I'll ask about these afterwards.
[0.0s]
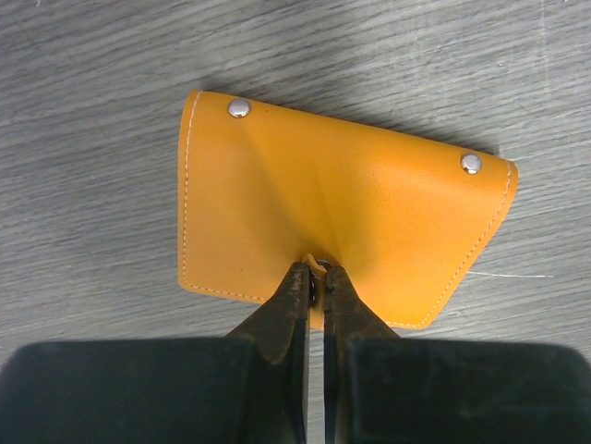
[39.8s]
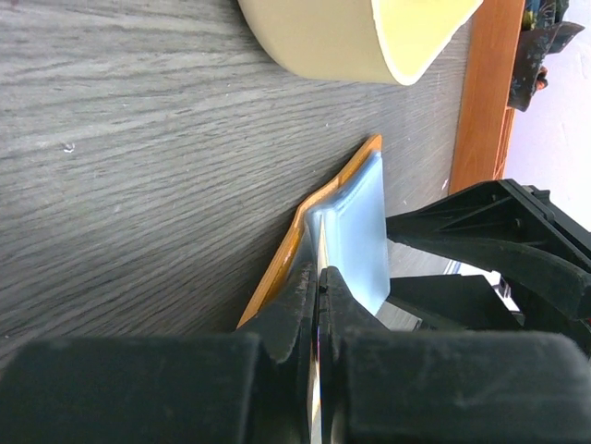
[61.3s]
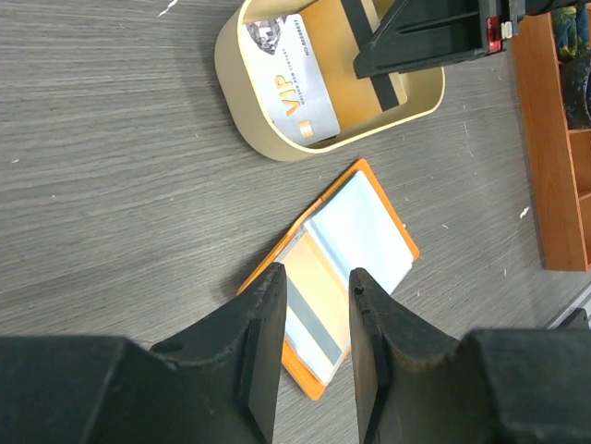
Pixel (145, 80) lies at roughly 0.233 metres from the camera.
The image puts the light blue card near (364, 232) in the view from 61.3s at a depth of 0.307 metres.
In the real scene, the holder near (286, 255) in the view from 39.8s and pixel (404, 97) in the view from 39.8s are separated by 0.166 metres, point to point.
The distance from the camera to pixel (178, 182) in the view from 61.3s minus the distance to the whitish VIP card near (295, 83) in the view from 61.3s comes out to -0.038 metres.
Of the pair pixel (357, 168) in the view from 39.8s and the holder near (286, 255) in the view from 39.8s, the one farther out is pixel (357, 168) in the view from 39.8s.
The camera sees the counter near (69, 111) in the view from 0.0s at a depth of 0.139 metres.
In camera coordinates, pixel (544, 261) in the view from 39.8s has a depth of 0.169 metres.
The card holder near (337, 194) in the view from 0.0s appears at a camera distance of 0.125 metres.
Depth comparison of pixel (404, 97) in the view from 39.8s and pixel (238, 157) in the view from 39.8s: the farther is pixel (404, 97) in the view from 39.8s.
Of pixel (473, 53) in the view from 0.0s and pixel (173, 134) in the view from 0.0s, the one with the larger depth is pixel (173, 134) in the view from 0.0s.
